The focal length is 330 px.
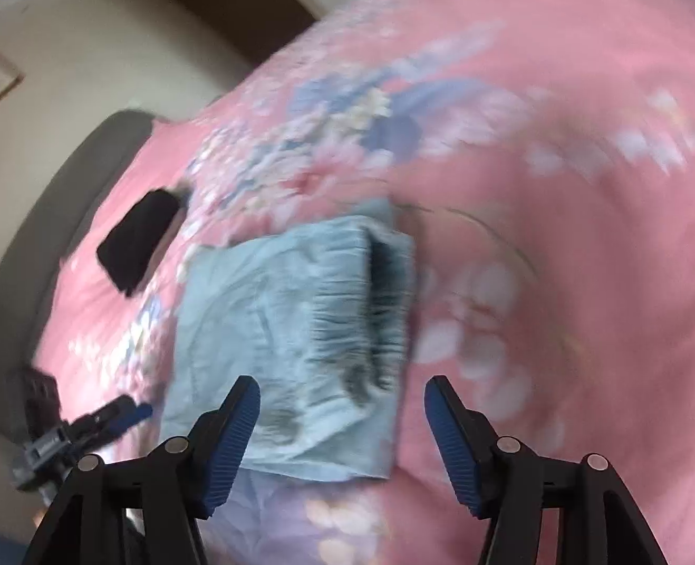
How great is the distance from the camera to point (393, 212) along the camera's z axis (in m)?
0.227

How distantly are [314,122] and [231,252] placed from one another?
0.230m

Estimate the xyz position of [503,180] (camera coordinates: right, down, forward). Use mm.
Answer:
(98, -65, 182)

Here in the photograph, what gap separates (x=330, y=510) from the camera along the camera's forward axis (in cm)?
14.0

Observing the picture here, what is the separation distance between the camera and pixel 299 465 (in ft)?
0.508

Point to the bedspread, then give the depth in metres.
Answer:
[582, 200], 0.141 metres

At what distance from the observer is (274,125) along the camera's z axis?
504mm

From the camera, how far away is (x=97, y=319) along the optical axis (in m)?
0.662

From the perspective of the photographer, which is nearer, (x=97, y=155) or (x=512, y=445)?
(x=512, y=445)

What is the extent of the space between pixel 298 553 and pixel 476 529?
10.3 cm

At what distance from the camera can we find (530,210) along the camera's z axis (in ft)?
0.525

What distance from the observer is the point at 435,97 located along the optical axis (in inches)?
10.70

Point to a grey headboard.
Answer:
(30,264)

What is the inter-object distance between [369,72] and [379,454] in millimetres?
449

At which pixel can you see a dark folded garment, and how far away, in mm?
(140, 240), 600 mm

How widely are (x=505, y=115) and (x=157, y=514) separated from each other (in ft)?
0.946

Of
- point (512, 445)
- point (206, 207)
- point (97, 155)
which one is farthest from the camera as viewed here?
point (97, 155)

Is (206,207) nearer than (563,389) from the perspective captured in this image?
No

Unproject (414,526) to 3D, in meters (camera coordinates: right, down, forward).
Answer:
(0.030, 0.107, 0.112)

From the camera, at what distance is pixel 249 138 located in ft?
1.864
